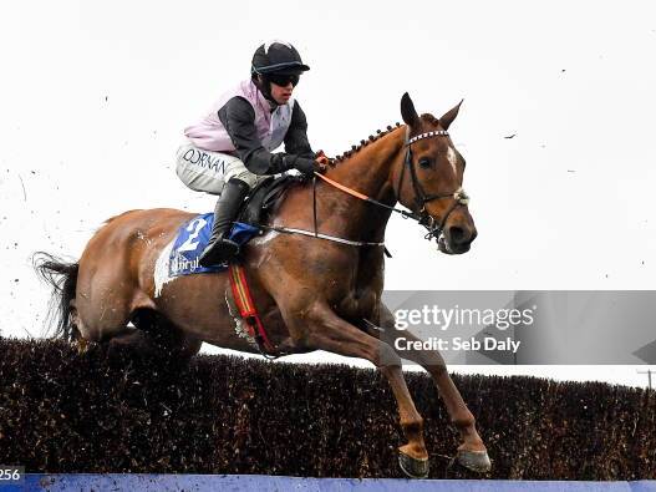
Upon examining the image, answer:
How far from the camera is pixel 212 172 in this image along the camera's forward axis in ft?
54.1

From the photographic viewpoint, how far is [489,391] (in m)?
25.6

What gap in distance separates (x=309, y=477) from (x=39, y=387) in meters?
4.30

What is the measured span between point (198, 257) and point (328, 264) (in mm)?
1968

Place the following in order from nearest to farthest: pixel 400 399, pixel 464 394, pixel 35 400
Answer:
pixel 400 399, pixel 35 400, pixel 464 394

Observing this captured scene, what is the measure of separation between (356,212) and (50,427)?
13.0ft

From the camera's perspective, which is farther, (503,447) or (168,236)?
(503,447)

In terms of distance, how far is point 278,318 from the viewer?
15.1 metres

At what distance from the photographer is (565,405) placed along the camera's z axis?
26.6m

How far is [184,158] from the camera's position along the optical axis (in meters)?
17.0

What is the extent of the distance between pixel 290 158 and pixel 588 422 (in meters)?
12.7

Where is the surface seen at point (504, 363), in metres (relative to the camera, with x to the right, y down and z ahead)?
(2.23, 1.48, 26.53)

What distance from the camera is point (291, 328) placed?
46.8 feet

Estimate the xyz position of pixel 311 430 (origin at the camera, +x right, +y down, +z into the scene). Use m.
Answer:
(-0.17, 1.97, 22.48)

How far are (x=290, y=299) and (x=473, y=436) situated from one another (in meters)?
1.60

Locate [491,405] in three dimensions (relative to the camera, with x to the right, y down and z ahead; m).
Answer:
(1.98, 1.93, 25.55)

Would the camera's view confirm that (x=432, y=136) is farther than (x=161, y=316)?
No

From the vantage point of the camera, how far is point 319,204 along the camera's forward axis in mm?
14930

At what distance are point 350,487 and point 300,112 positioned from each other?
4749 mm

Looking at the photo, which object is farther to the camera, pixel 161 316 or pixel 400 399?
pixel 161 316

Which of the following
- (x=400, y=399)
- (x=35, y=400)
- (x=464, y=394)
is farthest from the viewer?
(x=464, y=394)

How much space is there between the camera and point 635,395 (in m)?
28.4

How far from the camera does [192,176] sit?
16.9 meters
